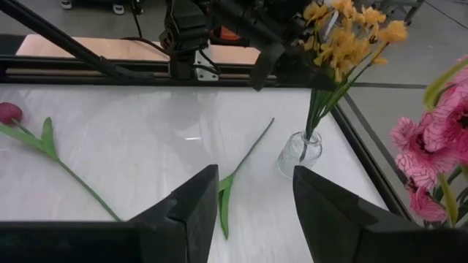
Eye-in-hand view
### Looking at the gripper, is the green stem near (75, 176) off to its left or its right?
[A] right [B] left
B

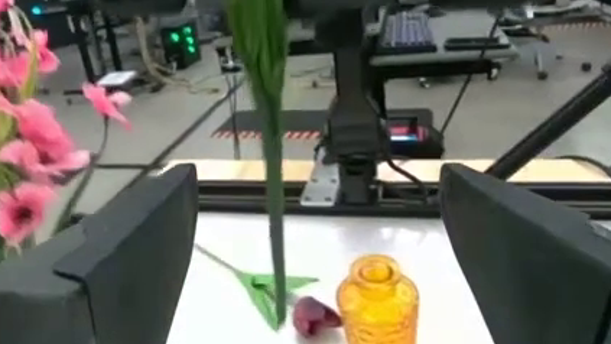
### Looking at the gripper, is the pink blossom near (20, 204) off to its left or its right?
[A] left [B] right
A

